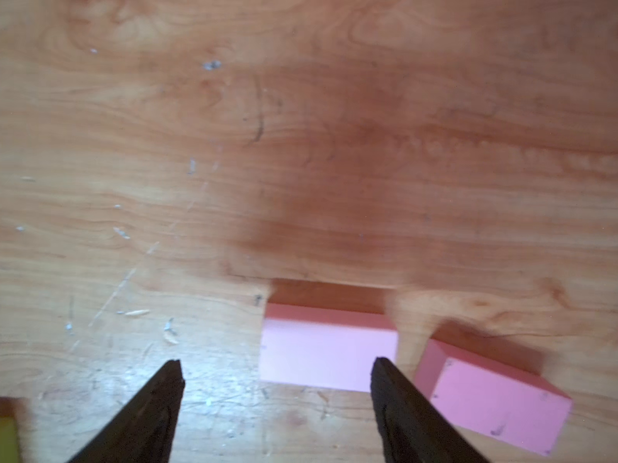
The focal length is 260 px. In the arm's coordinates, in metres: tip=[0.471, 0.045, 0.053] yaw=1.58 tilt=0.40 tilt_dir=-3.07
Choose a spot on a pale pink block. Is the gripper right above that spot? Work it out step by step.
Pale pink block: at (320, 346)
Going straight down, the gripper lands at: (281, 346)
Offset right in the image ≈ 0.017 m
Offset up in the image ≈ 0.000 m
Image right, in the arm's axes = (cos(yaw), sin(yaw)) = (cos(1.58), sin(1.58)) = (-0.009, 1.000)
Image up, in the arm's axes = (-sin(yaw), cos(yaw)) = (-1.000, -0.009)
Move = offset right * image right + offset up * image up = 0.017 * (-0.009, 1.000) + 0.000 * (-1.000, -0.009) = (0.000, 0.017) m
Goal = tip + move = (0.471, 0.045) + (0.000, 0.017) = (0.471, 0.062) m
Distance to move = sqrt(0.000^2 + 0.017^2) = 0.017 m
Lined up (within 0.02 m)? 0.017 < 0.02, so yes
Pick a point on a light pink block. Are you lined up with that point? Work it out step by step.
Light pink block: at (490, 397)
Going straight down, the gripper lands at: (281, 346)
Offset right in the image ≈ 0.092 m
Offset up in the image ≈ -0.020 m
Image right, in the arm's axes = (cos(yaw), sin(yaw)) = (cos(1.58), sin(1.58)) = (-0.009, 1.000)
Image up, in the arm's axes = (-sin(yaw), cos(yaw)) = (-1.000, -0.009)
Move = offset right * image right + offset up * image up = 0.092 * (-0.009, 1.000) + (-0.020) * (-1.000, -0.009) = (0.019, 0.092) m
Goal = tip + move = (0.471, 0.045) + (0.019, 0.092) = (0.490, 0.137) m
Distance to move = sqrt(0.019^2 + 0.092^2) = 0.094 m
Lined up (within 0.02 m)? 0.094 >= 0.02, so no
